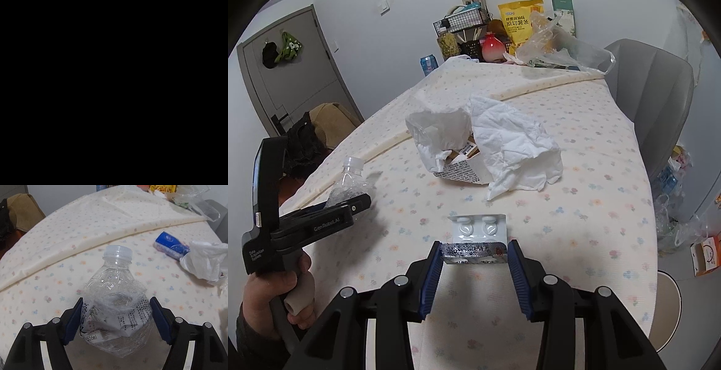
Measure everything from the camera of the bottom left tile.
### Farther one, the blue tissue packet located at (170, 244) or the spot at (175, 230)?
The spot at (175, 230)

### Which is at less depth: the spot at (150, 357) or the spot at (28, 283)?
The spot at (150, 357)

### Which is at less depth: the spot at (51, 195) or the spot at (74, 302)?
The spot at (74, 302)

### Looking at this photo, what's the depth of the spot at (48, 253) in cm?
15.9 cm

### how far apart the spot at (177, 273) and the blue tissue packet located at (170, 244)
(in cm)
5.5 cm

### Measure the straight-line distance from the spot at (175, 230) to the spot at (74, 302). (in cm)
30.3 cm

